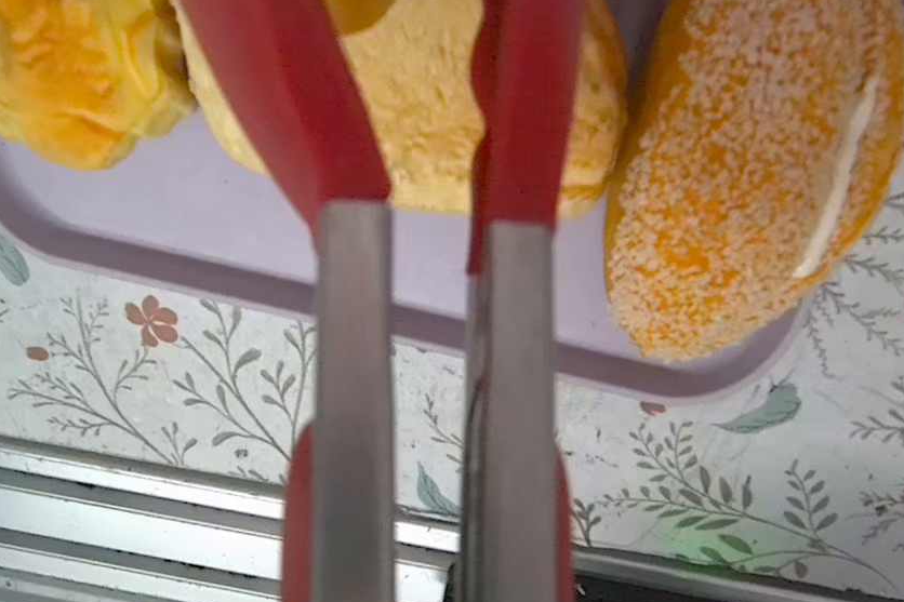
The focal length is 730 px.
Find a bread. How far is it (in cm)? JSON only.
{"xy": [771, 96], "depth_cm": 16.0}
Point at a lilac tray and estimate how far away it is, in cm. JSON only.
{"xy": [187, 222], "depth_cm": 23.9}
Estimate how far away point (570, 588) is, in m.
0.065
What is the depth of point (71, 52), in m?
0.179
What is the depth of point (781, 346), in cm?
22.5
